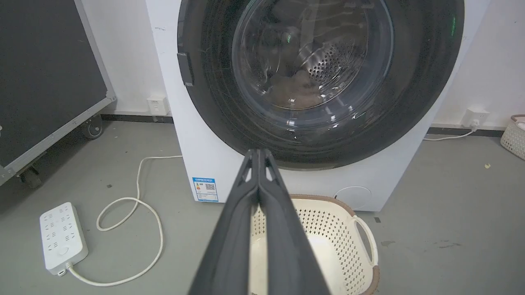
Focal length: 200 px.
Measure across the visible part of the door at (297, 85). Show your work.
True size: about 47.7 cm
Edges: (185, 85), (444, 85)
Apparent size = 444 - 185 = 259 px
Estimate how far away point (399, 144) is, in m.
0.478
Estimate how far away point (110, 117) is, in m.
1.149
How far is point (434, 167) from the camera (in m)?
0.847
